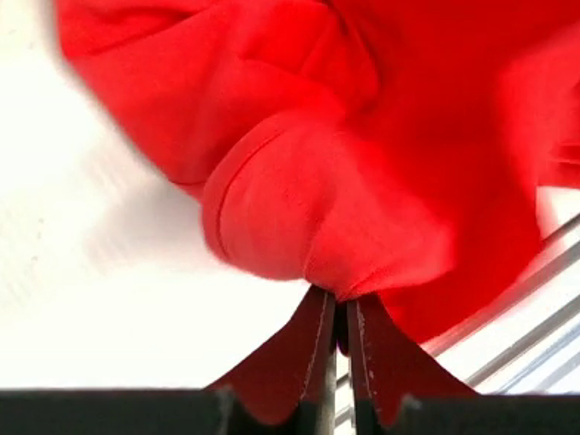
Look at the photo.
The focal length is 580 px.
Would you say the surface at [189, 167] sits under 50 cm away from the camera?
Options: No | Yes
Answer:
Yes
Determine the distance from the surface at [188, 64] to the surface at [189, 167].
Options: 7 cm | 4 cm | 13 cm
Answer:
4 cm
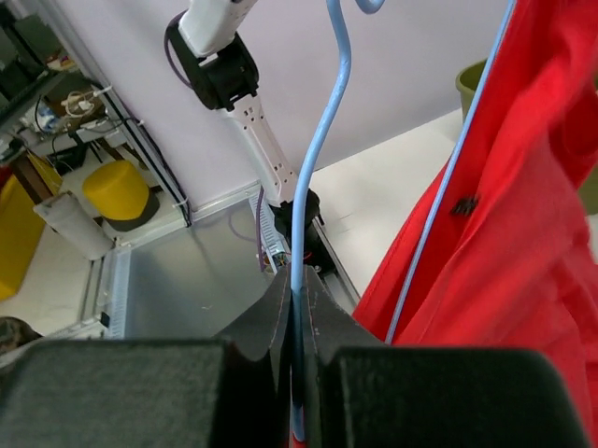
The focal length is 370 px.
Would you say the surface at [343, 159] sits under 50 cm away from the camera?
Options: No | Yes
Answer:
No
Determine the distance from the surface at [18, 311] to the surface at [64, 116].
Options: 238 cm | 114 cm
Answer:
114 cm
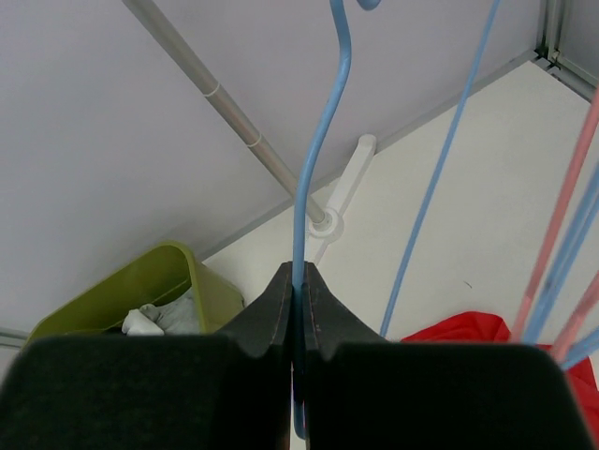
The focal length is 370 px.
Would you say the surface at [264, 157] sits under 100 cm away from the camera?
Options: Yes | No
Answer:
Yes
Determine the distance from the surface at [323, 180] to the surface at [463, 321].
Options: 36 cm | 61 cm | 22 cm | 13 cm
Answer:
36 cm
